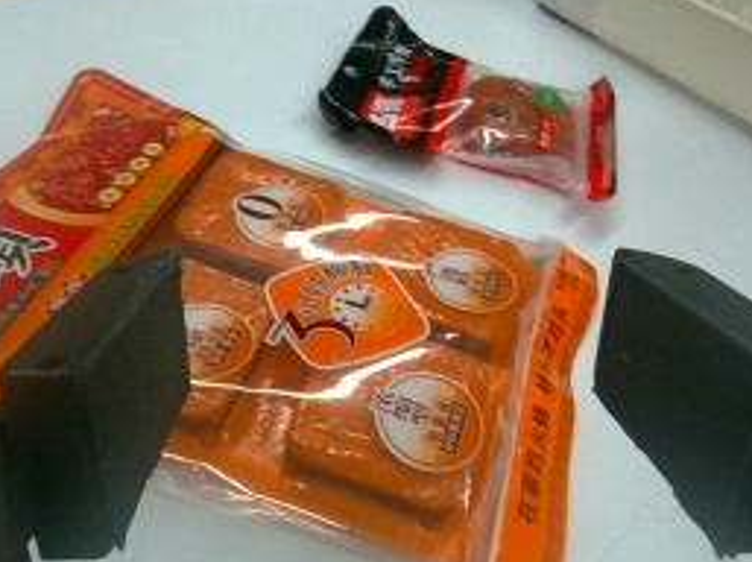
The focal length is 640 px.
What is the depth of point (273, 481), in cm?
19.8
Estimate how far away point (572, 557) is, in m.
0.21
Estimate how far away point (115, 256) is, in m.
0.24
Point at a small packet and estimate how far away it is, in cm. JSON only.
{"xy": [519, 127], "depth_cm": 32.0}
